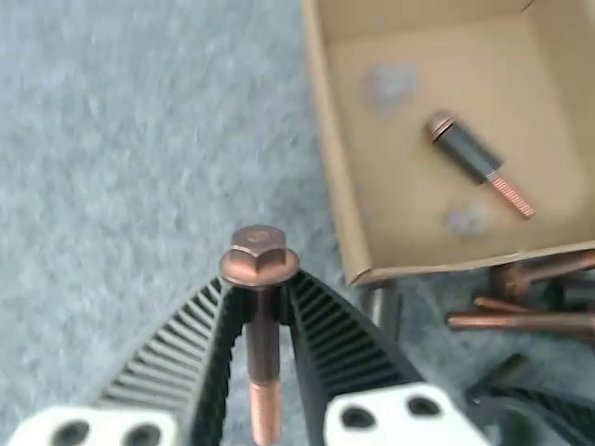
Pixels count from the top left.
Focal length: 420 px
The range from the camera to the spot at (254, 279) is 10.2 cm.
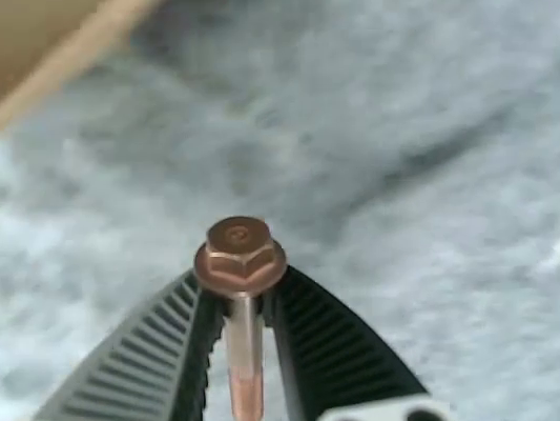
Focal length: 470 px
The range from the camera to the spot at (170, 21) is 10.9 cm.
